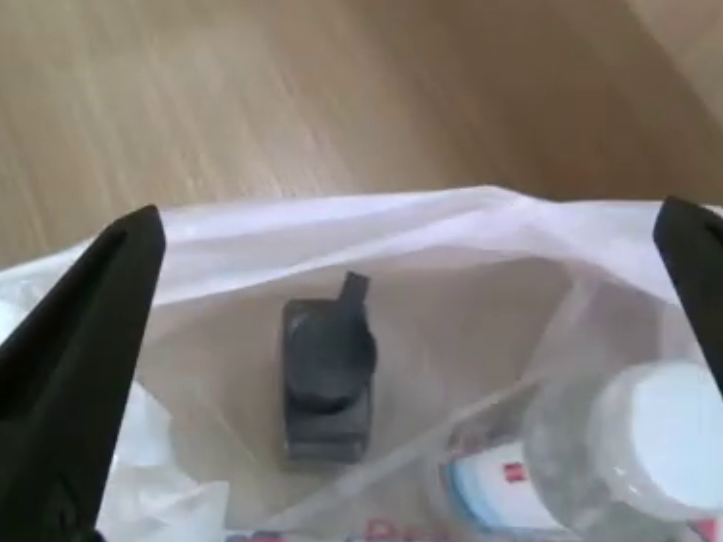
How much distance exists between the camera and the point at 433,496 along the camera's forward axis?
31.2 cm

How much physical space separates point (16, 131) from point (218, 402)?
20.2cm

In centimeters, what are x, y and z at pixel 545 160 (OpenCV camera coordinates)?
(11.5, -6.9, 38.7)

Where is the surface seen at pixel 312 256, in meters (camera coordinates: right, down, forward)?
(-0.017, -0.005, 0.221)

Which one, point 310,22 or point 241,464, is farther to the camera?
point 310,22

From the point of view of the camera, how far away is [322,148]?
37.6cm

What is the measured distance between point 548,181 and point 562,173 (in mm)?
11

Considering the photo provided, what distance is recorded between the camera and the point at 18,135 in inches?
14.22

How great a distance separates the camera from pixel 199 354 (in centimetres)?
32.9

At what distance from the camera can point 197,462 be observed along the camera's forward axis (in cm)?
31.4

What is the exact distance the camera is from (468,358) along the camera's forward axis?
346mm

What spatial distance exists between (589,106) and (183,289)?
302 millimetres

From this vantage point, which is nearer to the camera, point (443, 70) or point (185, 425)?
point (185, 425)

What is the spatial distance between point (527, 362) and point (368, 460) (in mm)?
103

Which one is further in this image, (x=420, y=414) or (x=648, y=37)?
(x=648, y=37)

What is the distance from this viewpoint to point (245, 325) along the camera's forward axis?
1.105ft

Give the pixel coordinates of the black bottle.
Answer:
(329, 379)

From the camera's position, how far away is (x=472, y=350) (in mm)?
347

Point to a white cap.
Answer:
(652, 439)
